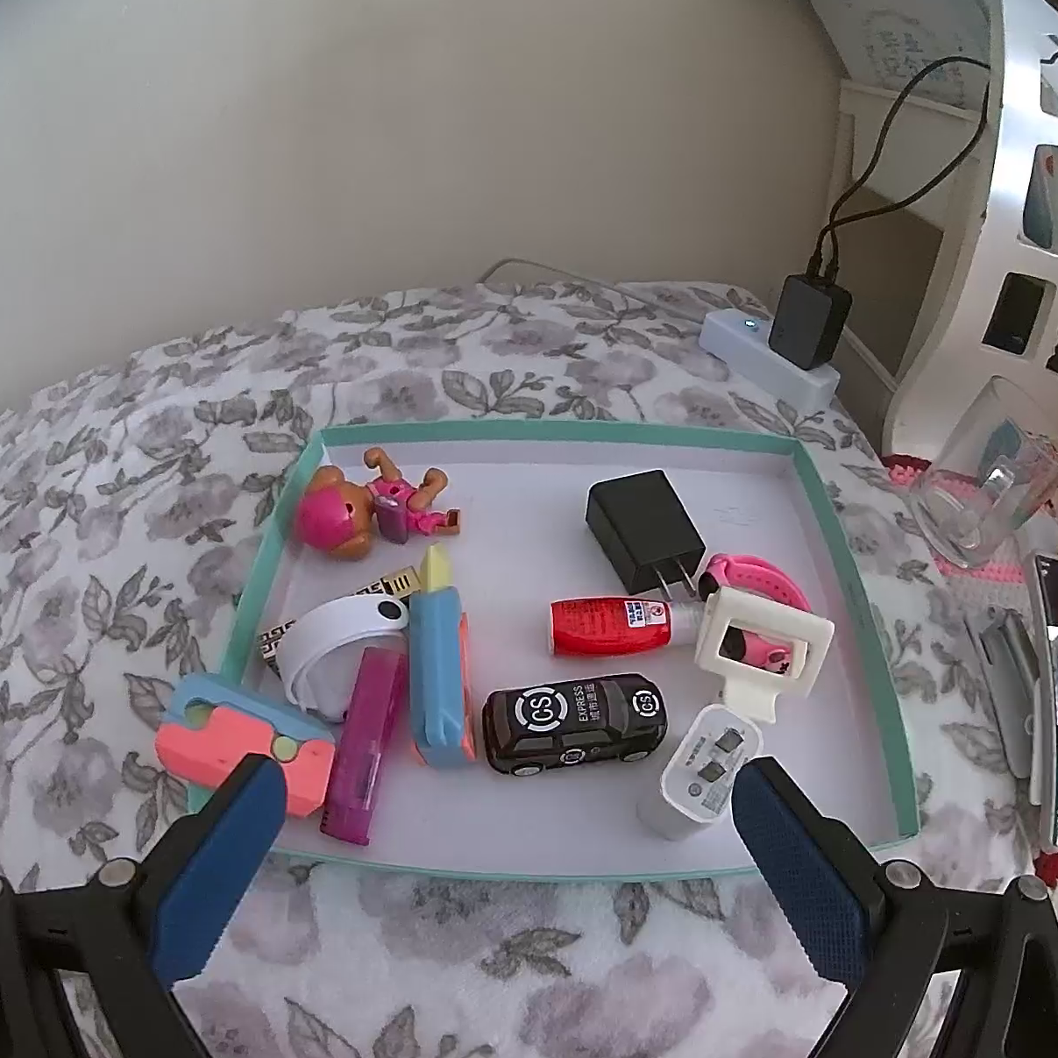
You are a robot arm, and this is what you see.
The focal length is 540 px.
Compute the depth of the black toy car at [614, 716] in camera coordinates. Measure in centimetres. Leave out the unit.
19.6
